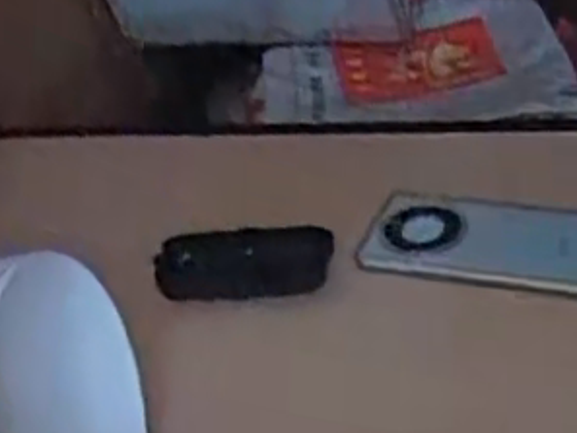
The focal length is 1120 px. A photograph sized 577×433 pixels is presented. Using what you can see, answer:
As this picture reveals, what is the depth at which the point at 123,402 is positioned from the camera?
0.57 m

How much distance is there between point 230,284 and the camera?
72.4 cm

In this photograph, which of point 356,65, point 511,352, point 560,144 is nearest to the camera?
point 511,352

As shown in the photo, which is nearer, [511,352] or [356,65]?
[511,352]

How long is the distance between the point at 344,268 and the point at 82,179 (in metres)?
0.29

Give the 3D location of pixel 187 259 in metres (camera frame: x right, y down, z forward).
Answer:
(-0.063, 0.027, 0.728)

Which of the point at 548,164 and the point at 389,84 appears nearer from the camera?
the point at 548,164

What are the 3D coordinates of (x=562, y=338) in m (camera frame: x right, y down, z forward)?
(0.167, 0.075, 0.671)

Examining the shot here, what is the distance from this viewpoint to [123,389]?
22.53 inches

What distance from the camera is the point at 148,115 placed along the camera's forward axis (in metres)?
1.34

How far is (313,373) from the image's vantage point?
71.4cm

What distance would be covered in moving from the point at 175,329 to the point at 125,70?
2.127ft

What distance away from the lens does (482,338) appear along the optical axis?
681mm

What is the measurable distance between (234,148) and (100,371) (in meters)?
0.37

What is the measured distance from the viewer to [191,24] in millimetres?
1372

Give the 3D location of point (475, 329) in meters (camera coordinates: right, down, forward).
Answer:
(0.115, 0.070, 0.684)

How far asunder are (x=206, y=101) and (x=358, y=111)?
0.578 feet

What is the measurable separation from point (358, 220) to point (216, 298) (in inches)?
9.27

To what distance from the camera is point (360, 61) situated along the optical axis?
123.4 cm

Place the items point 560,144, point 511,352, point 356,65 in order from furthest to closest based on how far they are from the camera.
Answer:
1. point 356,65
2. point 560,144
3. point 511,352

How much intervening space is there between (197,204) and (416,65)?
1.340 feet

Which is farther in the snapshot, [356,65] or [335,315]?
[356,65]

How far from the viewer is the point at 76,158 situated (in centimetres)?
90.9
